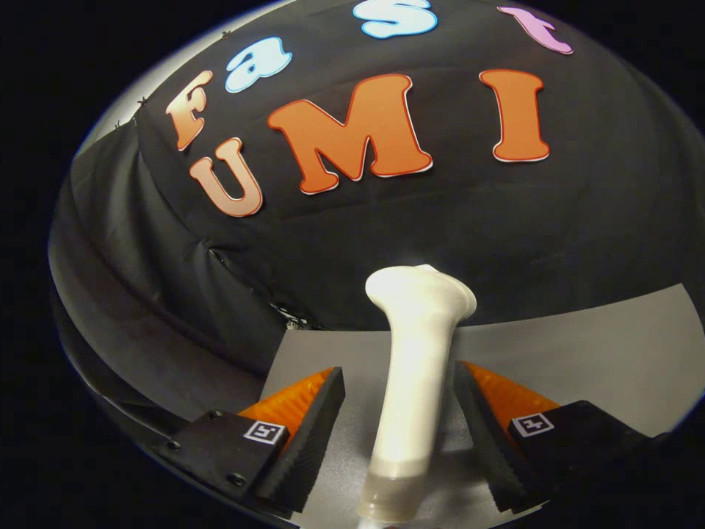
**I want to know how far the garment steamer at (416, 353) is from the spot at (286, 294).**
It comes to 115.5 cm.

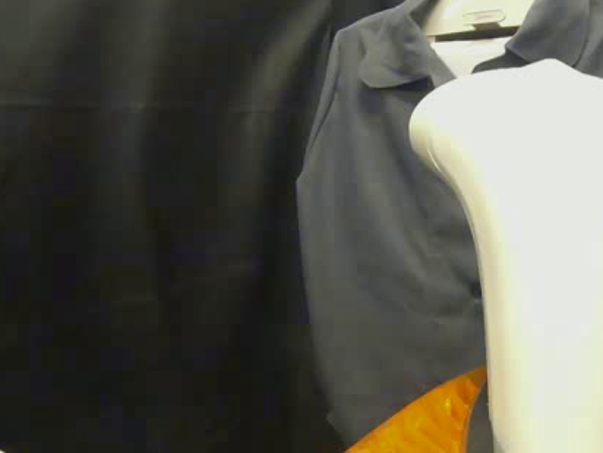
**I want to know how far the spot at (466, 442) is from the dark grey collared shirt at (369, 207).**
It comes to 41.6 cm.

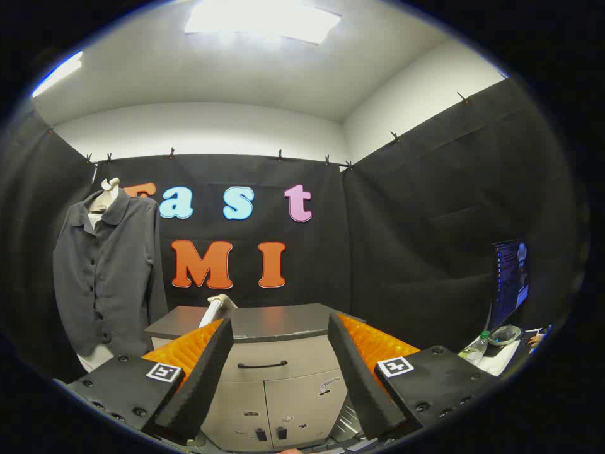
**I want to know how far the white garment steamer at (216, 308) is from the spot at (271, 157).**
It comes to 135.4 cm.

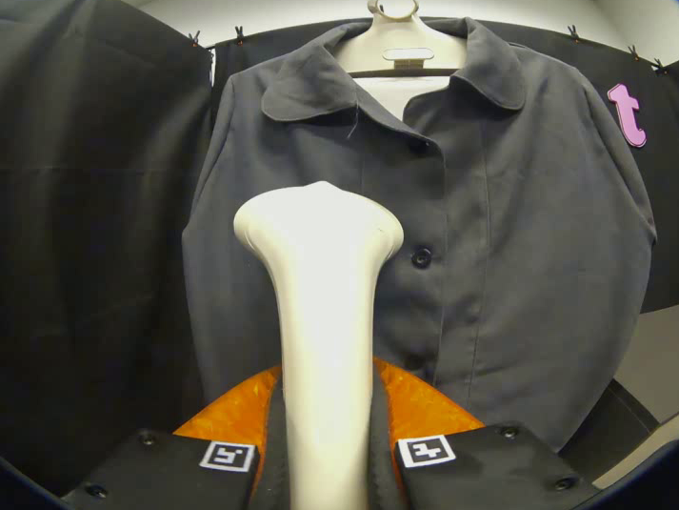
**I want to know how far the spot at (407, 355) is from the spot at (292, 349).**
It comes to 15.6 cm.

